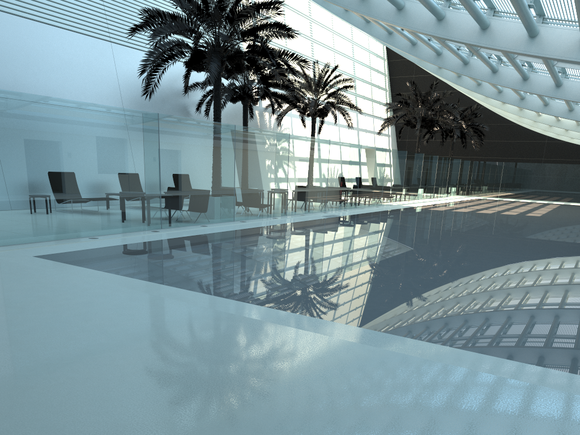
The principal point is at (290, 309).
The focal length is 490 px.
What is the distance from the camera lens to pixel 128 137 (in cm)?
1073

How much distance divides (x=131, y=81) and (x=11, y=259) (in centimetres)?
1334

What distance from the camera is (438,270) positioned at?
28.5 feet

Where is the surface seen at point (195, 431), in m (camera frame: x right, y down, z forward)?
(-0.58, 0.75, 3.03)

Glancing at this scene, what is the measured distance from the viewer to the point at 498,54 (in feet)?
41.6

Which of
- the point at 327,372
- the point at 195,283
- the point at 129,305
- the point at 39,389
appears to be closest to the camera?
the point at 39,389

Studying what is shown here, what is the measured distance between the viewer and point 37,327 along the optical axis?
4743 mm

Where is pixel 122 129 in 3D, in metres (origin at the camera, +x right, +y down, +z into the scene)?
(-3.59, -3.83, 10.55)

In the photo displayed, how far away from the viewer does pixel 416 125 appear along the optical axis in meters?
29.4

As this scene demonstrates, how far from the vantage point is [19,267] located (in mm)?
7291

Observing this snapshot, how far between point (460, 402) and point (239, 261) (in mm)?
5745

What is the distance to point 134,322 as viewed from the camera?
16.5ft

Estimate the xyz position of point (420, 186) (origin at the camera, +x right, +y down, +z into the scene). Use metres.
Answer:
(7.45, -7.03, 28.16)

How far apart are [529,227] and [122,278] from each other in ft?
47.7

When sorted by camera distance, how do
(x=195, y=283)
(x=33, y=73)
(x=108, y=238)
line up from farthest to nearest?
1. (x=33, y=73)
2. (x=108, y=238)
3. (x=195, y=283)

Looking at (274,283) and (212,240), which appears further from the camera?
(212,240)

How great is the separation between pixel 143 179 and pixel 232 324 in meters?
7.47

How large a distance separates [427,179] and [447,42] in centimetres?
1635

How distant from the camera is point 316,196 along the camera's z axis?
59.7ft

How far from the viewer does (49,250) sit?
8849mm

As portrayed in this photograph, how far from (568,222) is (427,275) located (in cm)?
1482

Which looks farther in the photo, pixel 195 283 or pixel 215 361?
pixel 195 283
